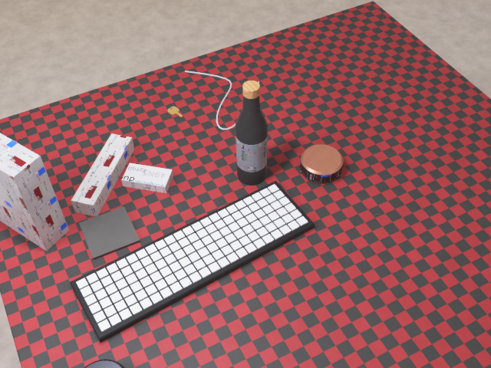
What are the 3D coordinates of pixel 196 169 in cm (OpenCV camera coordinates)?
(-10.2, -2.9, 123.5)

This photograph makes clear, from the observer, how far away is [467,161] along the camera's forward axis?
124.1 centimetres

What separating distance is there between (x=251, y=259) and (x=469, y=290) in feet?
1.251

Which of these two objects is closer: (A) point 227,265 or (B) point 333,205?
(A) point 227,265

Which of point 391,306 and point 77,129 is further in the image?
point 77,129

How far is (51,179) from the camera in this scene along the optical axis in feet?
4.012

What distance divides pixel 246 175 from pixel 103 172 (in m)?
0.281

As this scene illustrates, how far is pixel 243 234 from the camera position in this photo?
3.622 ft

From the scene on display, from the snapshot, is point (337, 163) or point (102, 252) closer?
point (102, 252)

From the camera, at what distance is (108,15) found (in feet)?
10.002

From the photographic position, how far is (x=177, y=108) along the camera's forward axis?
1355 mm

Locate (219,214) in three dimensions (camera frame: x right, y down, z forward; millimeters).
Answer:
(-49, 57, 1135)

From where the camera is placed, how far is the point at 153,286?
1033 mm

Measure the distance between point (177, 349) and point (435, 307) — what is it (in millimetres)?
438

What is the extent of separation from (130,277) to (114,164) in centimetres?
26.0

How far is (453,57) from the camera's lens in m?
2.786

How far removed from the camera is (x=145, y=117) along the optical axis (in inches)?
52.78
